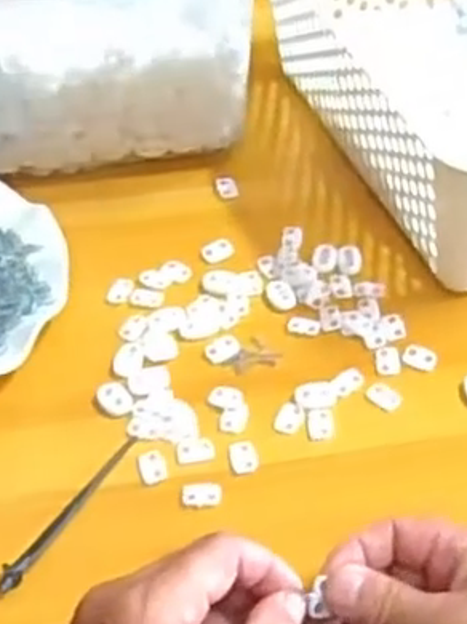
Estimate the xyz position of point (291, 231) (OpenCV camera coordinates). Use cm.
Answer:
(3.8, -5.1, 62.6)

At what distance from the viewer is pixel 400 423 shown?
0.520 meters

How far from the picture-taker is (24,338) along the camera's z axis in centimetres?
56.2

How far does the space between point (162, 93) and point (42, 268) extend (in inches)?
5.24

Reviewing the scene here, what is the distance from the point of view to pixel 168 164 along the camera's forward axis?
0.685 m

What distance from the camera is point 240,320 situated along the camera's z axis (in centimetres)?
57.8

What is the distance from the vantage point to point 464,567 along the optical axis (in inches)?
15.76

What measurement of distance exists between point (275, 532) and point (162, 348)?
0.453 feet

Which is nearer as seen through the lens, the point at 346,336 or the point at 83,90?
the point at 346,336

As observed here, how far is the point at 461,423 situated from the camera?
51.5 centimetres

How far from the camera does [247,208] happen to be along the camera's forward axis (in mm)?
651

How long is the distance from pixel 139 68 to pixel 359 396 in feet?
0.783

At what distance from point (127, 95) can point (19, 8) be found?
13.5 centimetres

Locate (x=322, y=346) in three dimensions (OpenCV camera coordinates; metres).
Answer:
(0.051, 0.020, 0.559)

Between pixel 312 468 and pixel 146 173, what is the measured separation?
0.885 ft

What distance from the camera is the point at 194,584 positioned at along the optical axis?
372 millimetres

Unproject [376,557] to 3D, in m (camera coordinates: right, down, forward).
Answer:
(0.063, 0.108, 0.423)

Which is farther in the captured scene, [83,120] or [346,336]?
[83,120]

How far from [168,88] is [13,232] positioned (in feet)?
0.428

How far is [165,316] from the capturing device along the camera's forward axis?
585 mm
